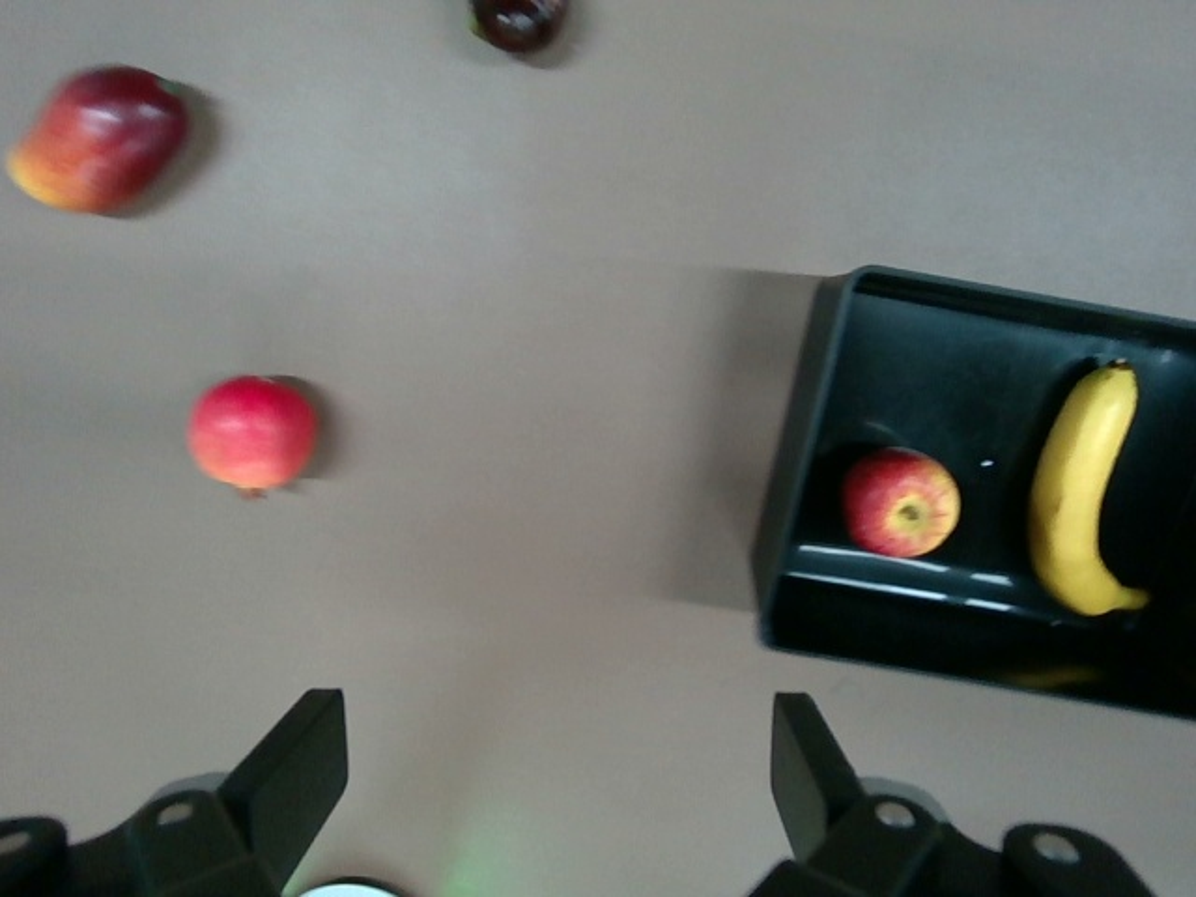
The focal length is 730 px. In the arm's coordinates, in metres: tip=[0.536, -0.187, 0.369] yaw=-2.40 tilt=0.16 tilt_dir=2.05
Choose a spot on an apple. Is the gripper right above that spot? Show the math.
Apple: at (899, 494)
Spot straight below the gripper: (611, 417)
Gap right in the image ≈ 0.187 m
Gap up in the image ≈ -0.040 m
Image right, in the arm's axes = (cos(yaw), sin(yaw)) = (cos(-2.40), sin(-2.40)) = (-0.737, -0.675)
Image up, in the arm's axes = (-sin(yaw), cos(yaw)) = (0.675, -0.737)
Move = gap right · image right + gap up · image up = 0.187 · (-0.737, -0.675) + (-0.040) · (0.675, -0.737) = (-0.165, -0.097) m
Target = tip + move = (0.536, -0.187) + (-0.165, -0.097) = (0.371, -0.284) m
Length of the move = √((-0.165)² + (-0.097)²) = 0.191 m
Lined up (within 0.02 m)? 0.191 ≥ 0.02, so no
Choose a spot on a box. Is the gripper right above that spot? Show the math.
Box: at (957, 372)
Spot straight below the gripper: (611, 417)
Gap right in the image ≈ 0.245 m
Gap up in the image ≈ 0.029 m
Image right, in the arm's axes = (cos(yaw), sin(yaw)) = (cos(-2.40), sin(-2.40)) = (-0.737, -0.675)
Image up, in the arm's axes = (-sin(yaw), cos(yaw)) = (0.675, -0.737)
Move = gap right · image right + gap up · image up = 0.245 · (-0.737, -0.675) + 0.029 · (0.675, -0.737) = (-0.161, -0.187) m
Target = tip + move = (0.536, -0.187) + (-0.161, -0.187) = (0.375, -0.374) m
Length of the move = √((-0.161)² + (-0.187)²) = 0.247 m
Lined up (within 0.02 m)? 0.247 ≥ 0.02, so no
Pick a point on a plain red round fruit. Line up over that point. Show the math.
Plain red round fruit: at (251, 434)
Spot straight below the gripper: (611, 417)
Gap right in the image ≈ -0.235 m
Gap up in the image ≈ 0.004 m
Image right, in the arm's axes = (cos(yaw), sin(yaw)) = (cos(-2.40), sin(-2.40)) = (-0.737, -0.675)
Image up, in the arm's axes = (-sin(yaw), cos(yaw)) = (0.675, -0.737)
Move = gap right · image right + gap up · image up = -0.235 · (-0.737, -0.675) + 0.004 · (0.675, -0.737) = (0.176, 0.156) m
Target = tip + move = (0.536, -0.187) + (0.176, 0.156) = (0.712, -0.031) m
Length of the move = √(0.176² + 0.156²) = 0.235 m
Lined up before the move (within 0.02 m)? 0.235 ≥ 0.02, so no
